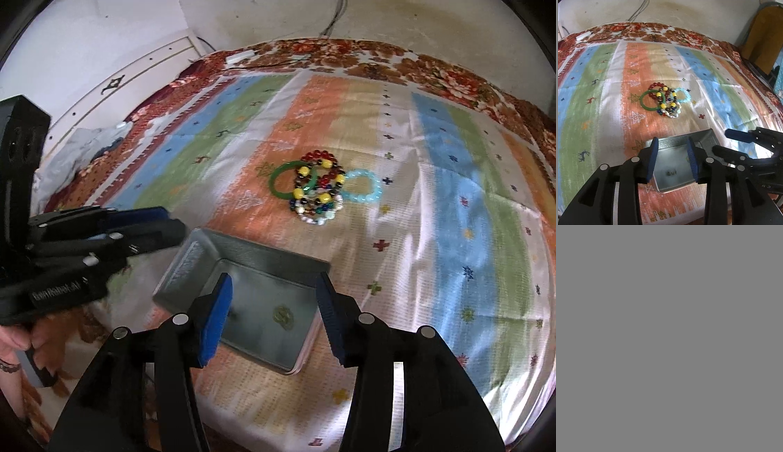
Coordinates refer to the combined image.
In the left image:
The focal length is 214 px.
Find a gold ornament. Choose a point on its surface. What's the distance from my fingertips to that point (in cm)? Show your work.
Where the fingertips would meet: at (278, 286), depth ≈ 12.9 cm
Gold ornament: at (283, 318), depth ≈ 20.5 cm
Ahead = object depth - fingertip depth = 20.5 - 12.9 = 7.6 cm
Right of the fingertips ≈ 0.5 cm
Down from the fingertips ≈ 5.5 cm
Distance = √(ahead² + right² + down²) = √(7.6² + 0.5² + 5.5²) = 9.4 cm
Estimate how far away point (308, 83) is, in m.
0.53
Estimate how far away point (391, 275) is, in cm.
20.3
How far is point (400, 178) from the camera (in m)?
0.28
